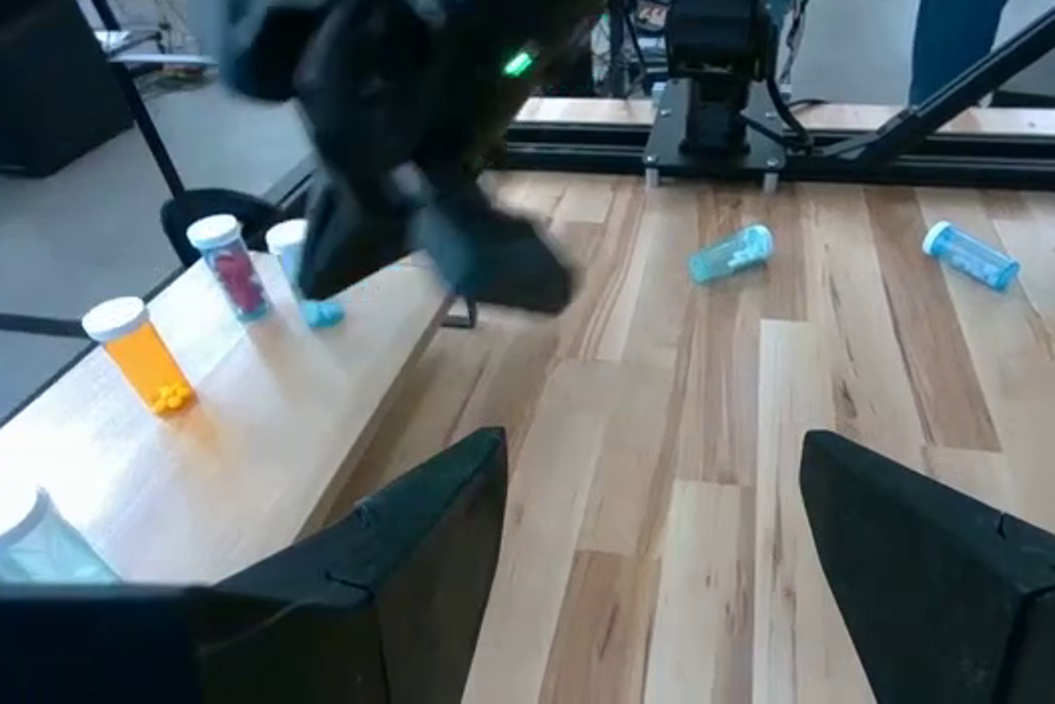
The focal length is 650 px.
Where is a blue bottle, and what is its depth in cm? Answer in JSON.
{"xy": [967, 253], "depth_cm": 46.6}
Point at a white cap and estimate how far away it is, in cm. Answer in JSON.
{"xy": [115, 319], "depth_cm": 31.5}
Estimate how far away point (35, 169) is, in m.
2.644
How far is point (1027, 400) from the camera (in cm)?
37.9
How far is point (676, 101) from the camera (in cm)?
67.2
